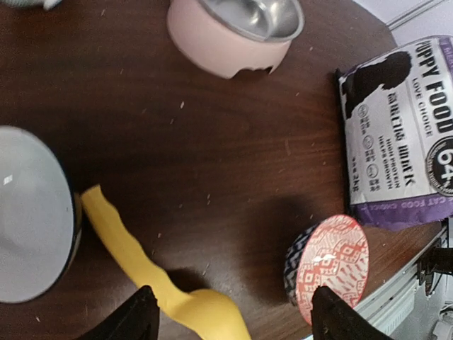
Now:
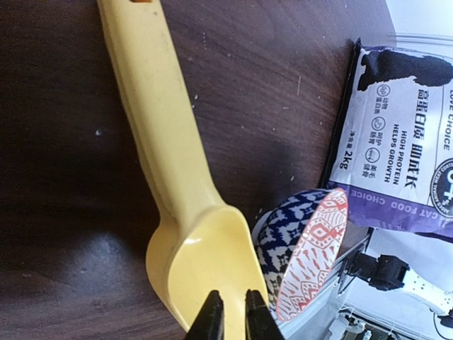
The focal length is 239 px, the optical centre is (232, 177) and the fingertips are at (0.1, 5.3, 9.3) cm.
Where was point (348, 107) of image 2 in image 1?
[345, 136]
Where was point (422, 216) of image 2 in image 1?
[432, 205]
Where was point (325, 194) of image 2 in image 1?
[318, 225]
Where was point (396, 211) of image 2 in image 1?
[408, 209]
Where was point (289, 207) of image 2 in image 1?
[296, 243]
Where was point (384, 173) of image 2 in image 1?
[386, 181]
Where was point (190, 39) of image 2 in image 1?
[191, 164]
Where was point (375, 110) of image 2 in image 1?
[362, 131]
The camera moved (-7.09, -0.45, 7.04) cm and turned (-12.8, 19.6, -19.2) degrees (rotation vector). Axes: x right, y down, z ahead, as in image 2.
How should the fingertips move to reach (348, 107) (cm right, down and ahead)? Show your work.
Same point in image 1: (345, 136)
Lens distortion: significant, but it mostly cancels in the depth
With the camera's turn undone = (345, 136) rotated by (12.8, -19.6, 19.2) degrees = (275, 111)
Disparity in x = 275 - 348 = -73 px
Pixels from centre = 275 - 232 = 43 px
Depth = (focal length × move right - pixels from centre × move ahead) / disparity = (239 × (-7.09) - 43 × 7.04) / (-73) = (-1694.51 - 302.72) / (-73) = -1997.23 / (-73) = 27.4 cm
Right of the camera ≈ 15.0 cm
Down from the camera ≈ -9.0 cm
From the fingertips = (right, down, depth) - fingertips = (15.0, -9.0, 27.4) - (0.1, 5.3, 9.3) = (14.9, -14.3, 18.1) cm
Between the fingers? no
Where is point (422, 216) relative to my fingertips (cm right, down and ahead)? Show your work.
Same point in image 1: (432, 205)
Lens distortion: too large to triangulate
Estimated depth ≈ 18.7 cm
Right of the camera ≈ 19.3 cm
Down from the camera ≈ 4.0 cm
From the fingertips = (right, down, depth) - fingertips = (19.3, 4.0, 18.7) - (0.1, 5.3, 9.3) = (19.2, -1.3, 9.4) cm
Between the fingers? no
